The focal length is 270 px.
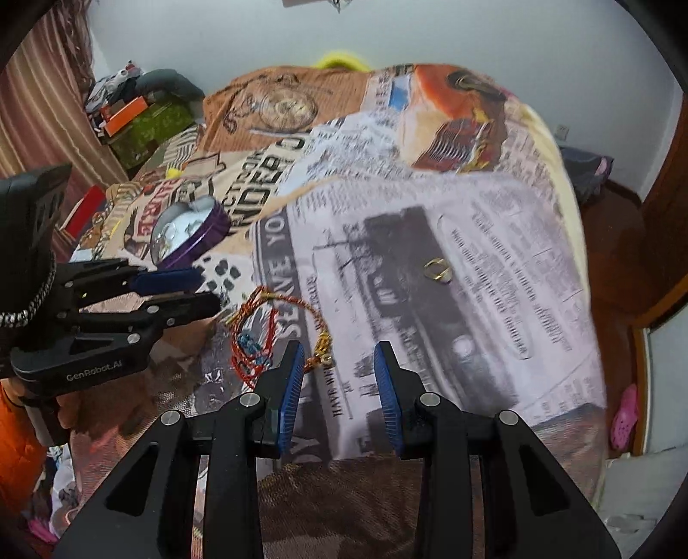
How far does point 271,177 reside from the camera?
0.988ft

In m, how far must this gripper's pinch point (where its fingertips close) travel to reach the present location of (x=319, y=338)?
0.031

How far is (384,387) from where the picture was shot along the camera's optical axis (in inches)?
3.82

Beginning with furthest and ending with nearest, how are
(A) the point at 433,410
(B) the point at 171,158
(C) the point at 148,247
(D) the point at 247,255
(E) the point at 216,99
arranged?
(B) the point at 171,158 → (E) the point at 216,99 → (C) the point at 148,247 → (D) the point at 247,255 → (A) the point at 433,410

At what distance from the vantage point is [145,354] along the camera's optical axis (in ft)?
0.339

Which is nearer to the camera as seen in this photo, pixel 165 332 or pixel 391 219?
pixel 165 332

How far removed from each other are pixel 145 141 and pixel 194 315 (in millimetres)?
1626

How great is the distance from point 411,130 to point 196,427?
0.411m

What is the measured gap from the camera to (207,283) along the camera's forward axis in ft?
0.625

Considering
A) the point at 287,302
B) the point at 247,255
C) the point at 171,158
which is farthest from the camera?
the point at 171,158

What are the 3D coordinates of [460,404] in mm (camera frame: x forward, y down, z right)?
(124, 66, 69)

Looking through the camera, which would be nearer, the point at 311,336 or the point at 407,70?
the point at 311,336

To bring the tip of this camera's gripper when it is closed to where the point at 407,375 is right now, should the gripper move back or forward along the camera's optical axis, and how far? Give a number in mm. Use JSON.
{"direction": "back", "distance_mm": 39}

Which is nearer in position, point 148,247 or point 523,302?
point 523,302

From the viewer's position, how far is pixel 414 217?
0.680 ft

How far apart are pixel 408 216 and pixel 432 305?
8.0 cm

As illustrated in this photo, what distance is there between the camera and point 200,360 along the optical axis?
0.150 meters

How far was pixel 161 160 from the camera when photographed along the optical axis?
0.870 meters

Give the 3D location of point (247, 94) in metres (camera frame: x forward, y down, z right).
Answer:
(0.468, -0.434, -0.202)

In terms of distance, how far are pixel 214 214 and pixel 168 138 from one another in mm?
1571

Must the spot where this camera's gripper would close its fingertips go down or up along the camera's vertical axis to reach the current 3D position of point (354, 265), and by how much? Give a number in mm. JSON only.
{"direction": "up", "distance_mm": 50}

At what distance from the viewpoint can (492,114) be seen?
36.0 centimetres

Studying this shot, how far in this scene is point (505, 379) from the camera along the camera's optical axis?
0.127 metres

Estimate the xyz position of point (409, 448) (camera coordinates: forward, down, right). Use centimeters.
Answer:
(6.3, 4.6, 2.1)

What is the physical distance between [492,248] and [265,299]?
177 millimetres

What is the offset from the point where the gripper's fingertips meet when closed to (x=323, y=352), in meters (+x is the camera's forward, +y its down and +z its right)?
(0.023, 0.003, -0.009)

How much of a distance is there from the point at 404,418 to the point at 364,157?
286mm
